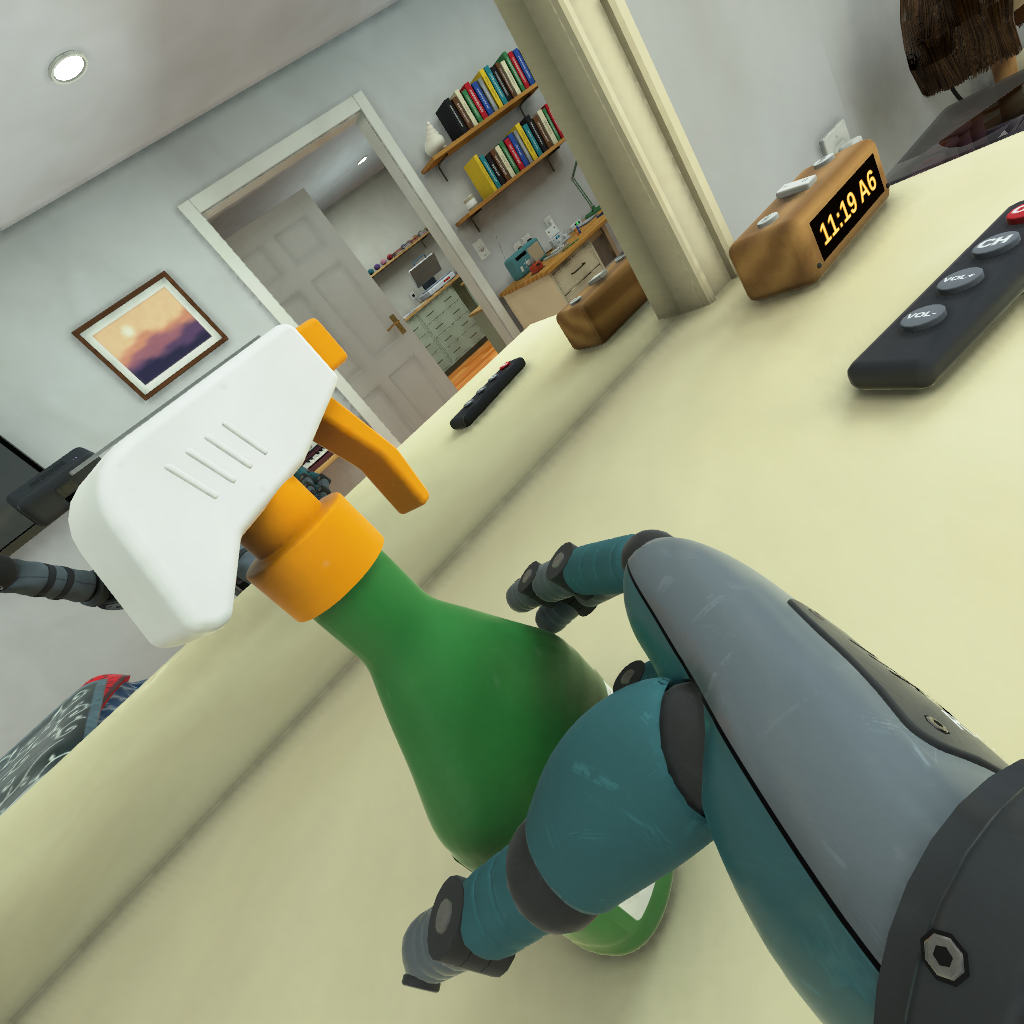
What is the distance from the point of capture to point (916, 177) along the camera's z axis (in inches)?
20.48

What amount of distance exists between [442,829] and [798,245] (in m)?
0.531

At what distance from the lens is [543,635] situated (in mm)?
187

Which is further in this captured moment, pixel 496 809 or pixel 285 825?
pixel 285 825

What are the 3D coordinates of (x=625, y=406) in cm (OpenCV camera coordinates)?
(12.0, -11.1, 54.3)

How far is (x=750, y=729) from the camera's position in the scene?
77 millimetres

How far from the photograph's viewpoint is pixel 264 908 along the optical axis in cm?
31.3

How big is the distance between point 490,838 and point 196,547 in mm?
111

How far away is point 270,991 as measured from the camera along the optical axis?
264mm

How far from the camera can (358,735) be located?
1.280ft

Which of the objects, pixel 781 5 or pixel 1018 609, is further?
pixel 781 5

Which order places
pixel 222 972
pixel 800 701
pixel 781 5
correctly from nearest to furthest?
pixel 800 701, pixel 222 972, pixel 781 5

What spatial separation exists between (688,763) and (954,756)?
0.035m

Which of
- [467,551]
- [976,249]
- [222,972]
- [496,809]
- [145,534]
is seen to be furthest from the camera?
[467,551]

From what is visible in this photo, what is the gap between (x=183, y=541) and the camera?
0.356 ft

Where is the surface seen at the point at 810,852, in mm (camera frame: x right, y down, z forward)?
(37, 42, 63)

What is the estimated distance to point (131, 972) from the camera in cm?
34.6

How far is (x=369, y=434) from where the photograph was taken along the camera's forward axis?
16.5 centimetres

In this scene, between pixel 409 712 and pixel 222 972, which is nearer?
pixel 409 712

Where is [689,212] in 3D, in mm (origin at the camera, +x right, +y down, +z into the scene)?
(203, -343, 590)

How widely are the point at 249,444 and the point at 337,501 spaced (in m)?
0.025

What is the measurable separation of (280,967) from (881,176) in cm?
78.2

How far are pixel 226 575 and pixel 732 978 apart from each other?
19.1 centimetres
